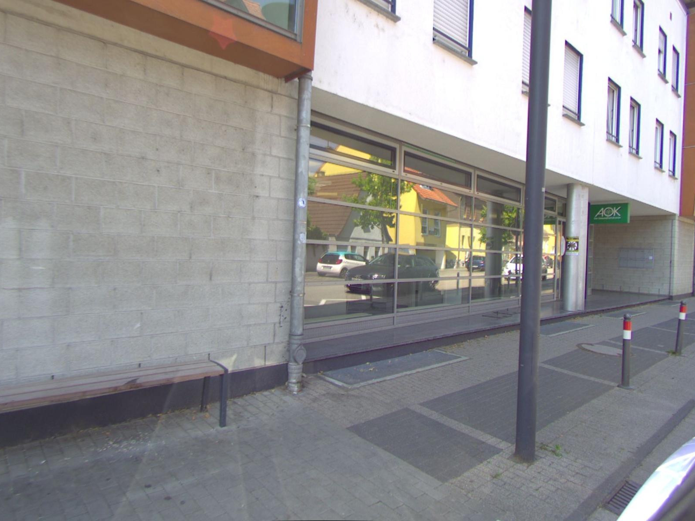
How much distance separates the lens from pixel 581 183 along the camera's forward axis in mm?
10041

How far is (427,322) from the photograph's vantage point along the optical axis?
290 inches

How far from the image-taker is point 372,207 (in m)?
6.27

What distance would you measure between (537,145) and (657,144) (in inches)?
523

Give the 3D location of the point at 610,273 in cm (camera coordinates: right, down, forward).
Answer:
(1023, 48, 1740)

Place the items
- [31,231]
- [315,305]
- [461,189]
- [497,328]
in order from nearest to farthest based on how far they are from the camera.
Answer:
[31,231] → [315,305] → [497,328] → [461,189]

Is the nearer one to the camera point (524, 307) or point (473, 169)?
point (473, 169)

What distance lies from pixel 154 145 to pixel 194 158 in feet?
1.16

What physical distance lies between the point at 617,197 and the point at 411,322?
30.3 feet

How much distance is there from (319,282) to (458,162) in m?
4.07

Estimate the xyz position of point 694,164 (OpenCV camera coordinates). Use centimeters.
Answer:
(1212, -323, 1574)

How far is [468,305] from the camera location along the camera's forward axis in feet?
28.1

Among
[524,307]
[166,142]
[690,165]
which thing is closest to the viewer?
[166,142]

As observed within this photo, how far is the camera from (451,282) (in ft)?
29.2

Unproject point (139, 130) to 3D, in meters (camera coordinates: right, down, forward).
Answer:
(-1.67, -1.00, 3.36)

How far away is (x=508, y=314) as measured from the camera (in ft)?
29.0

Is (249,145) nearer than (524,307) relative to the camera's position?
Yes

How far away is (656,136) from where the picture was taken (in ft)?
44.2

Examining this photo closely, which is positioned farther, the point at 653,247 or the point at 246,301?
the point at 653,247

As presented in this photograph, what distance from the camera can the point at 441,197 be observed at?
29.9ft

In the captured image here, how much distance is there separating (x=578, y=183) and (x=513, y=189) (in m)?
1.82

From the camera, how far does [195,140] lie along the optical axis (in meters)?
3.67

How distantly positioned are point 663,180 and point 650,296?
452cm
